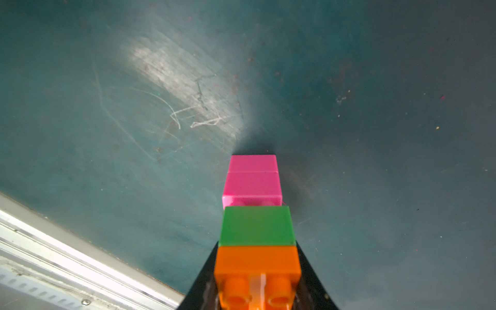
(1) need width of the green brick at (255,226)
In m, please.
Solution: Approximately 0.017 m
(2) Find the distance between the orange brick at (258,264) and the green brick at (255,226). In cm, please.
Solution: Approximately 1.5 cm
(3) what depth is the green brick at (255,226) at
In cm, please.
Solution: Approximately 8.0 cm
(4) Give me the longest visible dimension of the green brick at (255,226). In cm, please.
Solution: Approximately 3.3 cm
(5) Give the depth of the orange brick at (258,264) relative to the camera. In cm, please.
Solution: Approximately 6.8 cm
